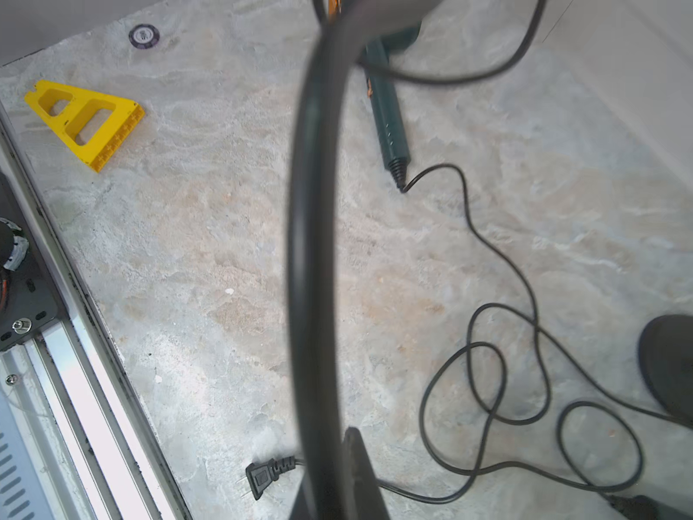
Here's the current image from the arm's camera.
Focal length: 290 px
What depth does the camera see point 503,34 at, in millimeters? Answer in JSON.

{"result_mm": 489}

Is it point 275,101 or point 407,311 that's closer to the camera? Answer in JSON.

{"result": "point 407,311"}

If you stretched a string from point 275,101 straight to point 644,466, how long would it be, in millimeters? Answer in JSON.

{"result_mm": 594}

